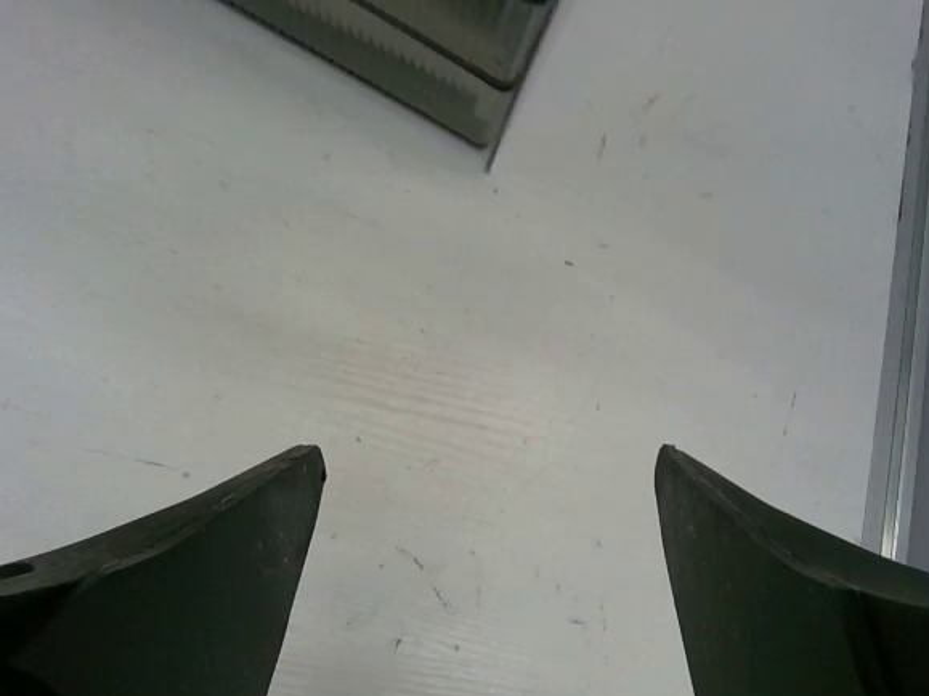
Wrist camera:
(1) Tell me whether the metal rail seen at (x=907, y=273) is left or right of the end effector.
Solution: right
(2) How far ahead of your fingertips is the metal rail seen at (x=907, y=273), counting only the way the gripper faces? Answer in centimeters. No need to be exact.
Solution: 21
